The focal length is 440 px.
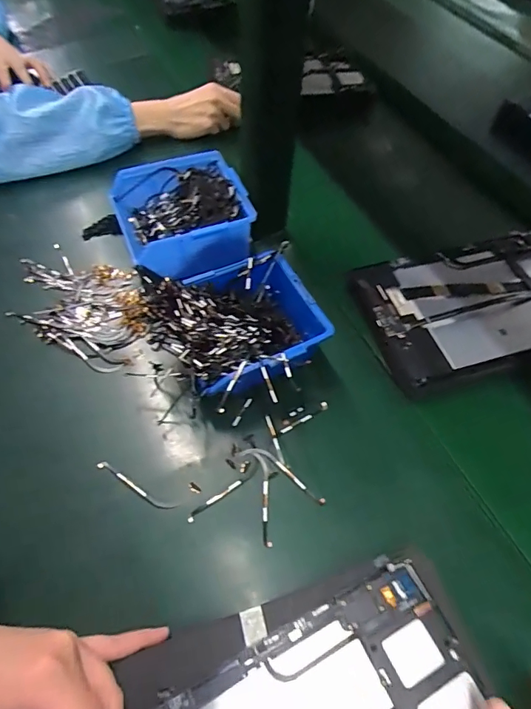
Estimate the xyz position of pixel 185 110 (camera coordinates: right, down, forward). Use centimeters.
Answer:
(-10.8, -33.0, 59.7)

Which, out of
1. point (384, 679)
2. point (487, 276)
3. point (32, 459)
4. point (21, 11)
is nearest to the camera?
point (384, 679)

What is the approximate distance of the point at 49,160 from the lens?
567 millimetres

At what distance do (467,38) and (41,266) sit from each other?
1234mm

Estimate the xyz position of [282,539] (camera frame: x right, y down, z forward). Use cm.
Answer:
(1.4, 14.5, 34.5)

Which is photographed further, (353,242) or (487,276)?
(353,242)

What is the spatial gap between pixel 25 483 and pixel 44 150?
41.7cm

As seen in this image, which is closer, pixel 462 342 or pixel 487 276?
pixel 462 342

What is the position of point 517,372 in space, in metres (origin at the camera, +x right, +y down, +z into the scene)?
(0.241, 0.017, 0.422)

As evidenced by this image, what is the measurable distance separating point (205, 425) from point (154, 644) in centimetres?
16.9

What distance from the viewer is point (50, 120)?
548 millimetres

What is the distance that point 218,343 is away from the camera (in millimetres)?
390

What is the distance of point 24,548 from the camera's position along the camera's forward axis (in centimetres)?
33.4

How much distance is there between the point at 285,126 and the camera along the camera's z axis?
0.67 metres

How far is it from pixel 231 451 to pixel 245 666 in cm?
15.6

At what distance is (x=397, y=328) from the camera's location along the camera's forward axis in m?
0.43

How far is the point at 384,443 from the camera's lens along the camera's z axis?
403mm

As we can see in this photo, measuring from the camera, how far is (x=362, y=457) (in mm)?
393

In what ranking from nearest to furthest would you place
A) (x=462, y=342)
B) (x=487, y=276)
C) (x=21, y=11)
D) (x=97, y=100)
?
(x=462, y=342), (x=487, y=276), (x=97, y=100), (x=21, y=11)

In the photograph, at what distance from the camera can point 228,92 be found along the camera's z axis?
578mm

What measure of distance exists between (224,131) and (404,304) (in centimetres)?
37.8

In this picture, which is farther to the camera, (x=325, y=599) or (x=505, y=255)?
(x=505, y=255)

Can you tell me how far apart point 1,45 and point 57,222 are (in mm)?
403
